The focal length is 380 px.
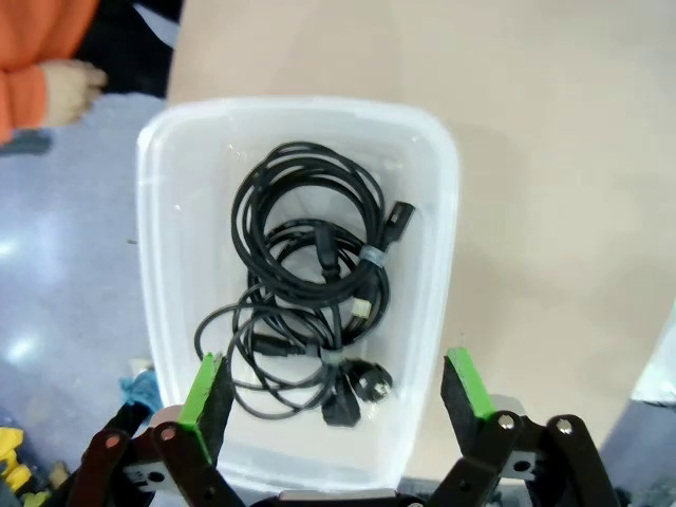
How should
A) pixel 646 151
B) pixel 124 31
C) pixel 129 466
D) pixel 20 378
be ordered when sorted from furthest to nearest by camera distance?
pixel 20 378 → pixel 124 31 → pixel 646 151 → pixel 129 466

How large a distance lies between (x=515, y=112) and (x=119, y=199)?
1461 mm

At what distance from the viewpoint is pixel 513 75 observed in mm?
288

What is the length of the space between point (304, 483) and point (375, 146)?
313 mm

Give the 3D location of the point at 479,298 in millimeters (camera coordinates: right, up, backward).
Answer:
(138, -37, -357)

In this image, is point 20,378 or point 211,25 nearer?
point 211,25

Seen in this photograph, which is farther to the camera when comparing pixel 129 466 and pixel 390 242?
pixel 390 242

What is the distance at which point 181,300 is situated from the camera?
300 mm

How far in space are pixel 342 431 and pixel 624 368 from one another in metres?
0.350

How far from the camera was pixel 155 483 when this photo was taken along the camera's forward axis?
0.089 meters

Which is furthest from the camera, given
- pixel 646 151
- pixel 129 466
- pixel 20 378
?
pixel 20 378

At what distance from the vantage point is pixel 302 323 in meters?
0.327

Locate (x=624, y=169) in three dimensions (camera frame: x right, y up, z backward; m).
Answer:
(0.286, 0.090, -0.298)

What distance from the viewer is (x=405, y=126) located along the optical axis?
0.732ft

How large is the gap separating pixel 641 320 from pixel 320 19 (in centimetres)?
46.8

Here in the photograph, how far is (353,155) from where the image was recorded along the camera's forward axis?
12.62 inches

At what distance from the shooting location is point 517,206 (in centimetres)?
32.5

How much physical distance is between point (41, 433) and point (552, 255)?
10.107 feet

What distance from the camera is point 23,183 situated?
1374 mm

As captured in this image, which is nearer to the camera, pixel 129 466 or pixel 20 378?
pixel 129 466

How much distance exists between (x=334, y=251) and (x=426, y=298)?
8.5cm

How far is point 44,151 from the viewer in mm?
1301

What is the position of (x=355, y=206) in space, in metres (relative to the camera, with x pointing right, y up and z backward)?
(0.015, 0.044, -0.308)
